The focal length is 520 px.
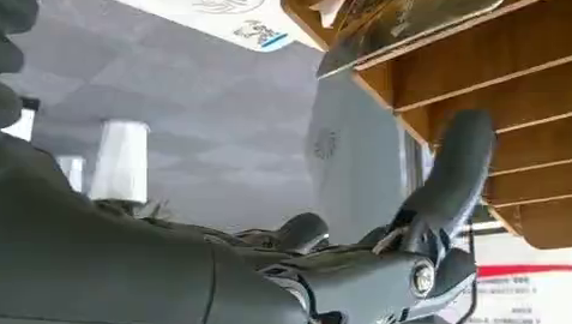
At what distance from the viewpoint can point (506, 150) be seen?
21.1 cm

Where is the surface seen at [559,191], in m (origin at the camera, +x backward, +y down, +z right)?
(-0.213, 0.013, 0.119)

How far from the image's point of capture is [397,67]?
0.20m

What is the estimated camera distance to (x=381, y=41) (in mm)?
121

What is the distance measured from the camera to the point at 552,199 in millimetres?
239

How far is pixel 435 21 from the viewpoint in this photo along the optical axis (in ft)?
0.36

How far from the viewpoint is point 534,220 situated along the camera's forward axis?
24.7cm

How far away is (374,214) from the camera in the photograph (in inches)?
53.05

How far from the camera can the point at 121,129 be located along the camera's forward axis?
9.769 ft

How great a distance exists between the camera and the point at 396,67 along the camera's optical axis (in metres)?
0.20
